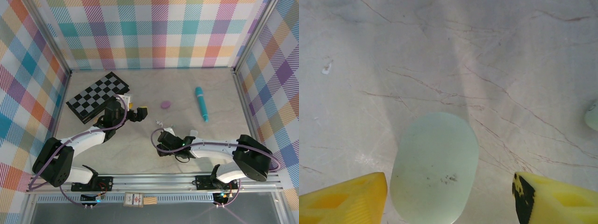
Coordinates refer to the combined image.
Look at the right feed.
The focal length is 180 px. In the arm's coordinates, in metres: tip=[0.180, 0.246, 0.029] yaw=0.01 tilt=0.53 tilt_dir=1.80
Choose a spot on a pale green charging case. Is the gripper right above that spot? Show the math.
Pale green charging case: pixel (434, 165)
Spot straight below the gripper: (449, 181)
Error right in the image ≈ -0.006 m
Error up in the image ≈ 0.009 m
Image right, in the arm's axes = (cos(yaw), sin(yaw)) = (cos(0.01), sin(0.01)) = (1.000, 0.010)
Image up, in the arm's axes = (-sin(yaw), cos(yaw)) = (-0.010, 1.000)
Move = error right · image right + error up · image up = -0.006 · (1.000, 0.010) + 0.009 · (-0.010, 1.000) = (-0.006, 0.009) m
Target = tip + move = (0.180, 0.246) + (-0.006, 0.009) = (0.174, 0.255) m
Length of the move = √((-0.006)² + 0.009²) = 0.011 m
Lined up (within 0.02 m)? 0.011 < 0.02, so yes
